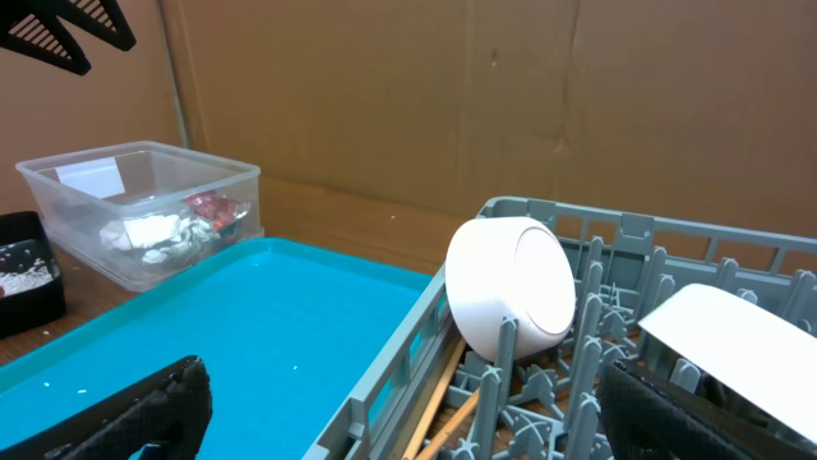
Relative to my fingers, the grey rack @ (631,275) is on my right.
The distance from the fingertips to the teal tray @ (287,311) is 36 centimeters.
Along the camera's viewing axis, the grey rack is 44 centimeters out.
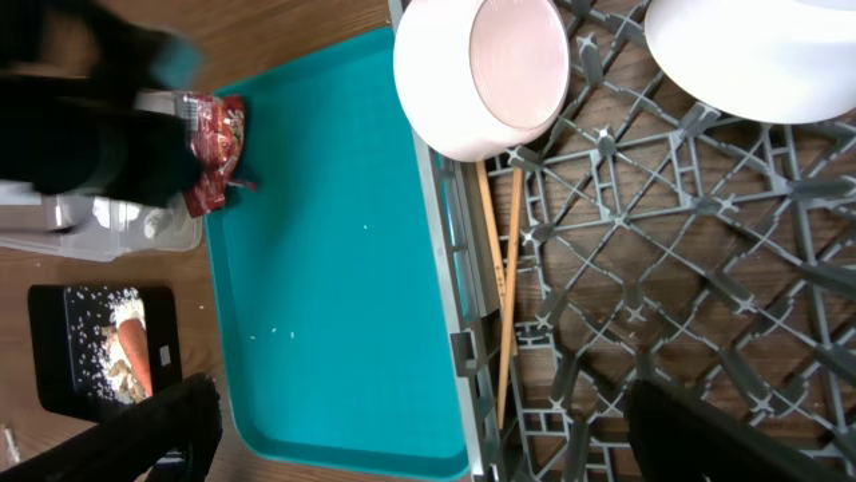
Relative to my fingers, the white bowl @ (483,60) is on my right.
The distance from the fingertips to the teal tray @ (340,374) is 37 centimeters.
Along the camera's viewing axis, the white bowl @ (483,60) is 24 centimeters out.
